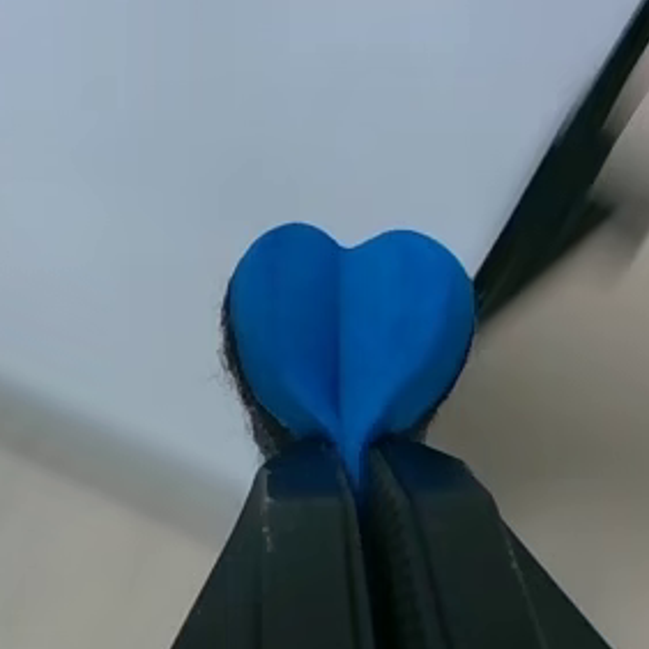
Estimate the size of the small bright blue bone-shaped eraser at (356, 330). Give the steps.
True size ≈ 2.9 cm
Edge pixels: (251, 246), (441, 399)
Size in pixels = √((441 − 251)² + (399 − 246)²) = 244 px
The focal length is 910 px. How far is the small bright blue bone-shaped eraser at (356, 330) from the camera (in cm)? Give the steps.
Distance from the camera = focal length × true size / size in pixels = 910 × 2.9 / 244 = 10.8 cm
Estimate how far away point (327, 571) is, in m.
0.071
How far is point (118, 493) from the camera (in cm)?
23.0
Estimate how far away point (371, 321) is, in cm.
10.5
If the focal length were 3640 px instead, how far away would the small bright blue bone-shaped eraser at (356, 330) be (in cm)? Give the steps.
Distance from the camera = focal length × true size / size in pixels = 3640 × 2.9 / 244 = 43.3 cm
